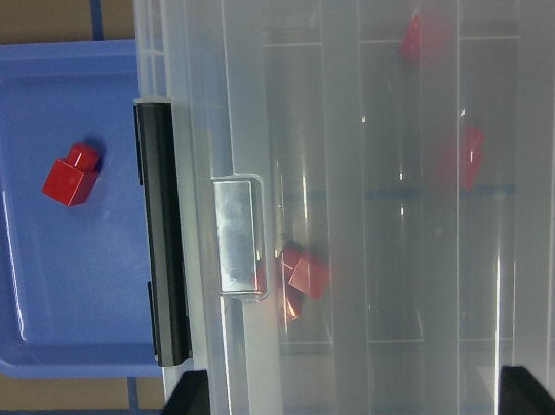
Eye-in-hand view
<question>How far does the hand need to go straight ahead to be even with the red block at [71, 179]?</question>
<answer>31 centimetres from the fingertips.</answer>
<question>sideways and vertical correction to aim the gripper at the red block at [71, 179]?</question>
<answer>Move 25 centimetres left and 5 centimetres up to align with the red block at [71, 179].</answer>
